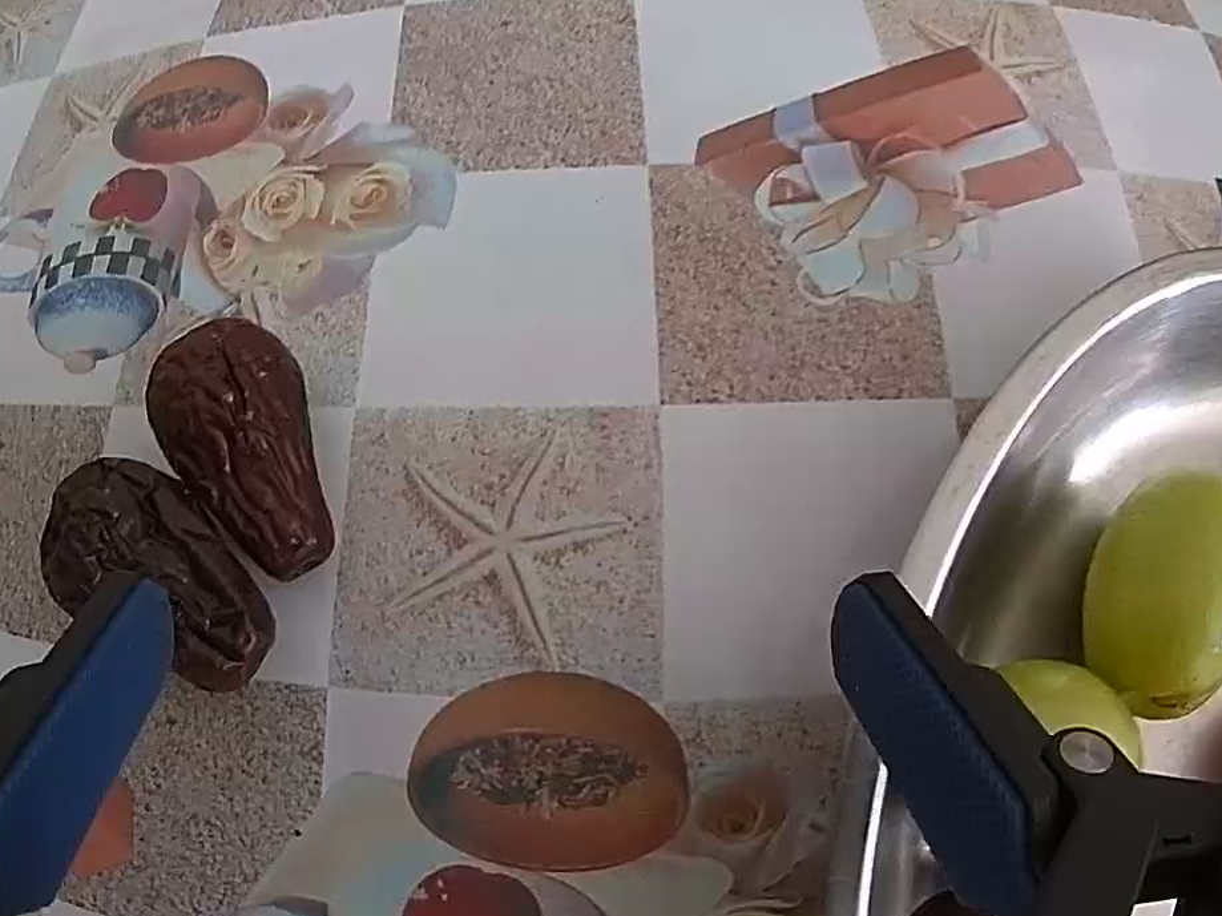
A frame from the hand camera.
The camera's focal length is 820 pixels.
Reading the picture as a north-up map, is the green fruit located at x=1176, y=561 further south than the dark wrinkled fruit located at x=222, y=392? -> yes
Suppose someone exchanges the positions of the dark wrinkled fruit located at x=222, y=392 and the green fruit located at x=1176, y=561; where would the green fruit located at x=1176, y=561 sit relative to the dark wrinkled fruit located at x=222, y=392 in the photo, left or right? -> left
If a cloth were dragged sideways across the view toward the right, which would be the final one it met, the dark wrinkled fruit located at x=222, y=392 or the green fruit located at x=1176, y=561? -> the green fruit
